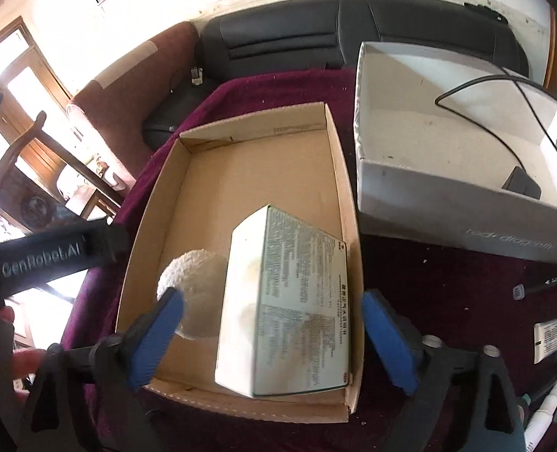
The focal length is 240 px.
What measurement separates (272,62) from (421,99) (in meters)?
1.08

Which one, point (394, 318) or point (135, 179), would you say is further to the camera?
point (135, 179)

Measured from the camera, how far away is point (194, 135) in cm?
29.6

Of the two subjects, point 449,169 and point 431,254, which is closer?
point 431,254

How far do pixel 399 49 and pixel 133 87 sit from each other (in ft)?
4.06

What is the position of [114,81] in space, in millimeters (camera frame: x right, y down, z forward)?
(-778, -705, 784)

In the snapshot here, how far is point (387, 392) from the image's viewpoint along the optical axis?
130 millimetres

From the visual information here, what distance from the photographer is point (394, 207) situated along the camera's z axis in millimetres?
151

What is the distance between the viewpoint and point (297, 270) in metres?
0.14

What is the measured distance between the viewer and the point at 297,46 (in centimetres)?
93.7

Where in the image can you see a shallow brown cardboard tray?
(337, 163)

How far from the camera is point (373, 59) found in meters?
0.20

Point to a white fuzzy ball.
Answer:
[194, 283]

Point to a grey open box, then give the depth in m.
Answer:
(449, 214), 0.131 m

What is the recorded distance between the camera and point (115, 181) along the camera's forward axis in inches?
46.96

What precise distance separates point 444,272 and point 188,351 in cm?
23.3

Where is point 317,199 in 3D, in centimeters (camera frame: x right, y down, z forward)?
(3.8, -2.6, 22.9)

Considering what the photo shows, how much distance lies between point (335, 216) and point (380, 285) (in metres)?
0.07

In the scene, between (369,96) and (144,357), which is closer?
(144,357)

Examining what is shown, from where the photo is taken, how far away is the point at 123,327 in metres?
0.18
